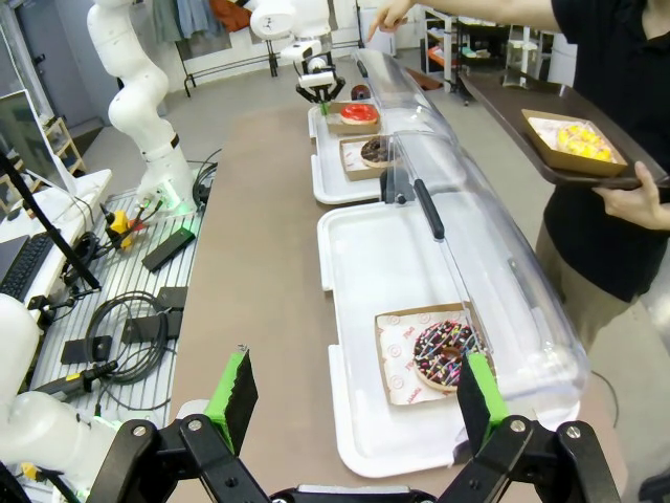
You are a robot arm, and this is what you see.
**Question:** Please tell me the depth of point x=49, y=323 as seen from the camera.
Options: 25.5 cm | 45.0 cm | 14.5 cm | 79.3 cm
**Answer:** 79.3 cm

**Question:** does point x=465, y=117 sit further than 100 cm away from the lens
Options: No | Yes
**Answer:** Yes

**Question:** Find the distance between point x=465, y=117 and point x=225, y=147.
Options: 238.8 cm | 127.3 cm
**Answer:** 238.8 cm

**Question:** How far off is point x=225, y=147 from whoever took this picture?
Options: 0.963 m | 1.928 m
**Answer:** 0.963 m

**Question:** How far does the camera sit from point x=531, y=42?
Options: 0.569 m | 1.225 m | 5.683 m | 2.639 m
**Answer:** 2.639 m

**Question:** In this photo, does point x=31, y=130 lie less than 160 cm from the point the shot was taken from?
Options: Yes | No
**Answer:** Yes

